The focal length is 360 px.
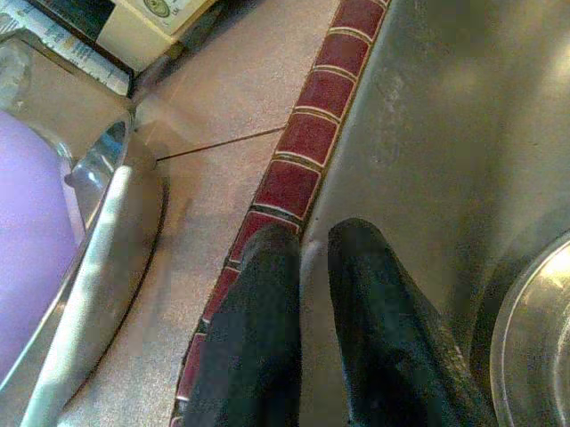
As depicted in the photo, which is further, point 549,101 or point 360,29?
point 549,101

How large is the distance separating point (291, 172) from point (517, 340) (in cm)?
12.3

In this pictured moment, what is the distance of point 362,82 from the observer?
0.467ft

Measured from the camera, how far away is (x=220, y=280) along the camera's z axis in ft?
0.360

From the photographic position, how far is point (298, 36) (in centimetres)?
17.6

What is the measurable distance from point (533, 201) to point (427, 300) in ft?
0.507

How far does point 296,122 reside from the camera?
12.9 centimetres

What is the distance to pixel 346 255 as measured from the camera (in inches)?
3.10

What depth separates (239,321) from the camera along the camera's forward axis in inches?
2.46

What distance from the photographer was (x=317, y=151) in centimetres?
12.1

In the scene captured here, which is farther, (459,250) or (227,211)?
(459,250)

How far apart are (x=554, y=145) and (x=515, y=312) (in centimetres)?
9.9

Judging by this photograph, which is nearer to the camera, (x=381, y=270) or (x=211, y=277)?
(x=381, y=270)

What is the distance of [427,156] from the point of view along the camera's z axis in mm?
161

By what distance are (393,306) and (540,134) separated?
19.0 centimetres

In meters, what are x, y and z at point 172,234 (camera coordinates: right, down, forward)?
(-0.053, 0.012, 0.166)

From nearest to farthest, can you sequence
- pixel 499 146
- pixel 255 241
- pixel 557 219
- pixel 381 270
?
pixel 381 270 < pixel 255 241 < pixel 557 219 < pixel 499 146

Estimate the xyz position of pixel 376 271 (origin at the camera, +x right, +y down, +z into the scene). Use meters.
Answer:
(0.017, 0.012, 0.070)

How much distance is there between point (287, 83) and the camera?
6.37 inches

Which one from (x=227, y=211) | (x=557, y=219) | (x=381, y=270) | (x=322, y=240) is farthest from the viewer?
(x=557, y=219)

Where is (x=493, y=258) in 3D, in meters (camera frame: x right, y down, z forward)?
(0.100, 0.024, 0.172)

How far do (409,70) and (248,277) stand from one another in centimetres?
13.1
